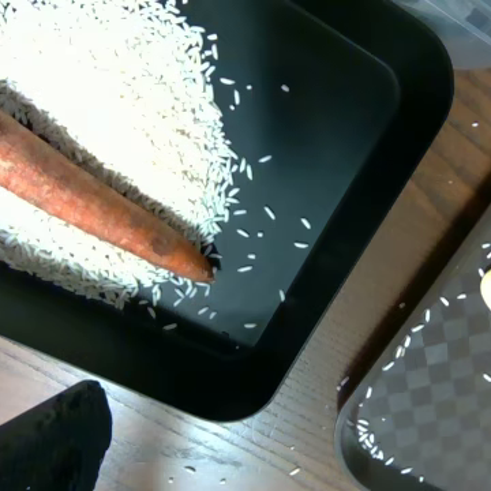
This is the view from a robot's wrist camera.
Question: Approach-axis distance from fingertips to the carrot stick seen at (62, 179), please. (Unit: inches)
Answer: 4.1 in or so.

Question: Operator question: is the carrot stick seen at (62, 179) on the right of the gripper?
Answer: no

